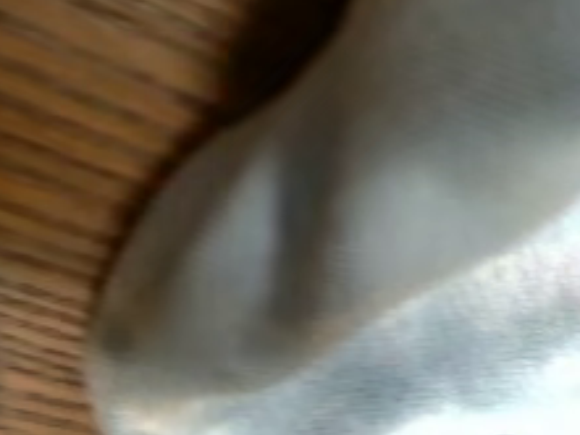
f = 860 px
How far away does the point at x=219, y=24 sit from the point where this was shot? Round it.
Estimated at 9 cm.

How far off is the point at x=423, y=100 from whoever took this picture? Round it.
Its depth is about 10 cm.

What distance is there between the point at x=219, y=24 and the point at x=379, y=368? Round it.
Estimated: 5 cm.

